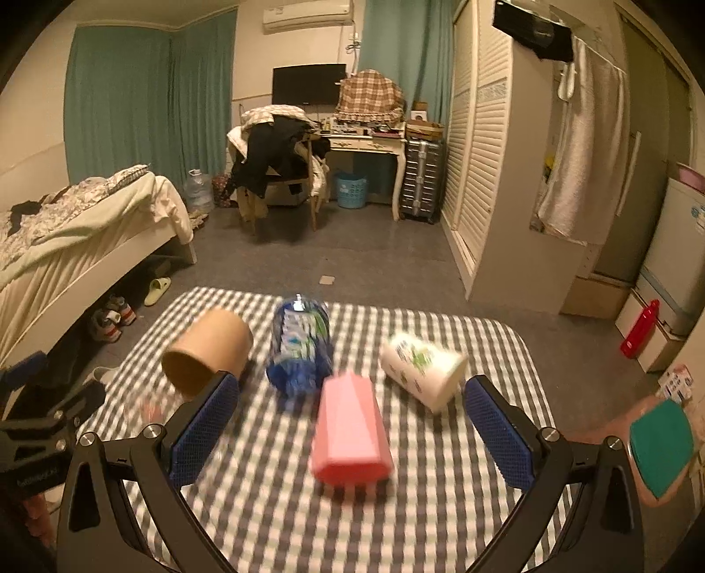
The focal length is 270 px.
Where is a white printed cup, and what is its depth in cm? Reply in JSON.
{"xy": [423, 368], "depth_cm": 25.6}
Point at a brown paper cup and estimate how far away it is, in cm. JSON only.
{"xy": [207, 355], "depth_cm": 22.3}
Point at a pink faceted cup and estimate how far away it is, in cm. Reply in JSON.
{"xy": [350, 434], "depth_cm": 19.5}
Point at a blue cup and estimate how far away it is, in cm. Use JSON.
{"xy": [302, 348], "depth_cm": 25.8}
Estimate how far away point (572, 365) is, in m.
0.940
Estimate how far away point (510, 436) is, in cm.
6.6
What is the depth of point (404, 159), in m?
1.963
